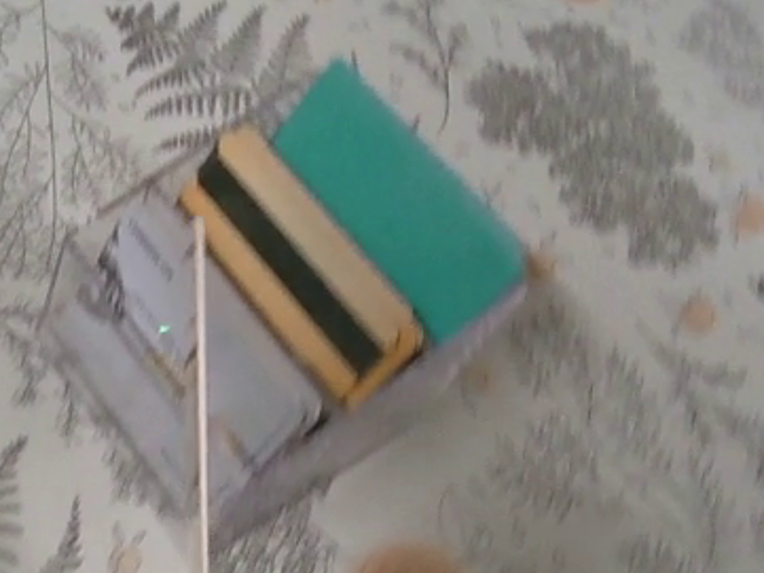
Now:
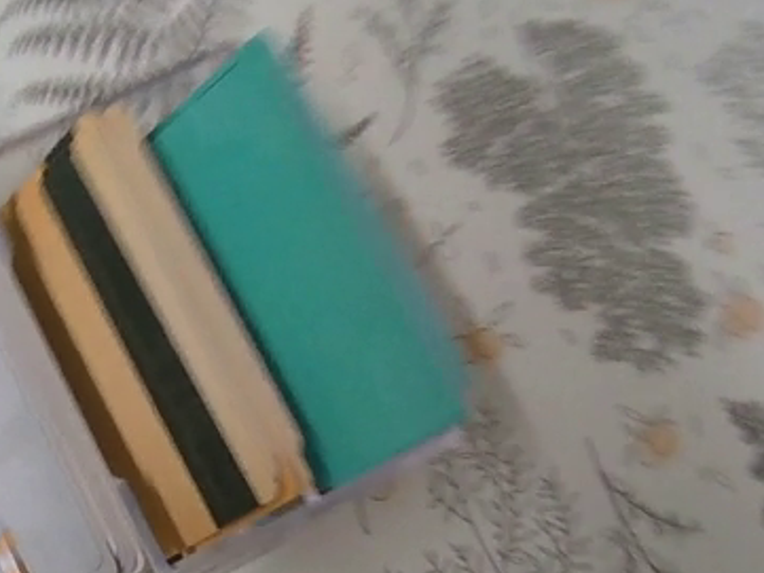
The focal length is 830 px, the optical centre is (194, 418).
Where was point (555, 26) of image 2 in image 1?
[550, 29]
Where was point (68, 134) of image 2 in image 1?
[215, 147]
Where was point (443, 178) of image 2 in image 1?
[484, 152]
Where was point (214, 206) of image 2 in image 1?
[322, 177]
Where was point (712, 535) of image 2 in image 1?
[758, 381]
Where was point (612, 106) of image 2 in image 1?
[609, 78]
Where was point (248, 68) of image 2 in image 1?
[331, 83]
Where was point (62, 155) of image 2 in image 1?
[212, 161]
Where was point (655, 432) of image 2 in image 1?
[693, 311]
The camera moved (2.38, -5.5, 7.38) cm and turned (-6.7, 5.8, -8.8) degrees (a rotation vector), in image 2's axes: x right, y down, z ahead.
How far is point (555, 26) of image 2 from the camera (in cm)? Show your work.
In image 1: (550, 29)
Lens distortion: small
With the camera's turn undone = (550, 29) rotated by (6.7, -5.8, 8.8) degrees = (535, -21)
Disparity in y = -21 - 26 = -47 px
Pixels from centre = -21 - 418 = -439 px
Depth = (focal length * move down - pixels from centre * move ahead) / disparity = (830 * (-5.5) - (-439) * 7.38) / (-47) = (-4565 - (-3239.82)) / (-47) = -1325.18 / (-47) = 28.2 cm
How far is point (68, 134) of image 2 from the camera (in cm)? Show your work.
In image 1: (215, 147)
Lens distortion: small
With the camera's turn undone = (215, 147) rotated by (6.7, -5.8, 8.8) degrees = (181, 35)
Disparity in x = 181 - 68 = 113 px
Pixels from centre = 181 - 194 = -13 px
Depth = (focal length * move right - pixels from centre * move ahead) / disparity = (830 * 2.38 - (-13) * 7.38) / 113 = (1975.4 - (-95.94)) / 113 = 2071.34 / 113 = 18.3 cm
